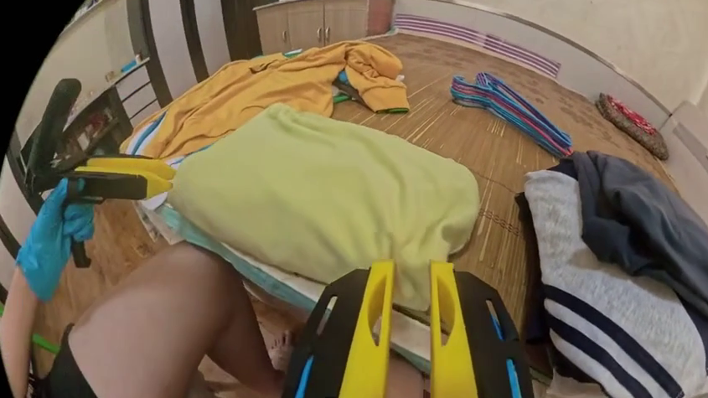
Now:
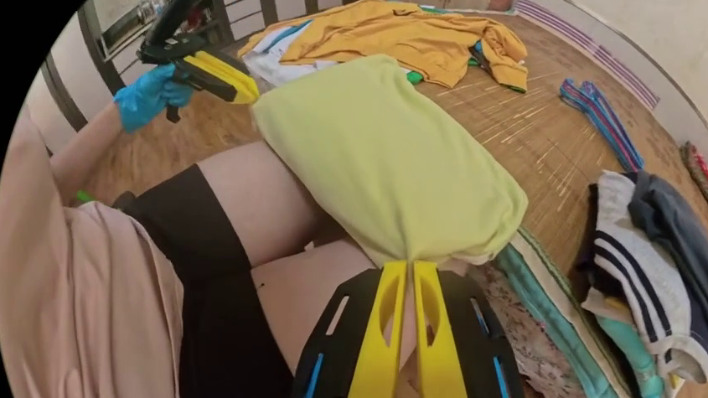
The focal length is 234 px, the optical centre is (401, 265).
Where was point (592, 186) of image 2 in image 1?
[519, 198]
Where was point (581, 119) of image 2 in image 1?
[484, 117]
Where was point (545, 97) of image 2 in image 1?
[435, 107]
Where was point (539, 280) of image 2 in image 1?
hidden
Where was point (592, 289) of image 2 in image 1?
[556, 373]
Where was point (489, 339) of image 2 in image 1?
on the gripper
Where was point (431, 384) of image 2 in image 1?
moved
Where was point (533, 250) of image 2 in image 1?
hidden
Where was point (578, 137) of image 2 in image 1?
[485, 140]
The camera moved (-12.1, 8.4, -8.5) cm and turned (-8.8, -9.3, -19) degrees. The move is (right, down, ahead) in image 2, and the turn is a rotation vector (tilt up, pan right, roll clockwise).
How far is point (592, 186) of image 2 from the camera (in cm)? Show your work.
Same point in image 1: (519, 198)
Lens distortion: too large to triangulate
Depth ~ 37.6 cm
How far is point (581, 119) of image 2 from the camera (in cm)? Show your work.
Same point in image 1: (484, 117)
Lens distortion: too large to triangulate
Depth ~ 49.6 cm
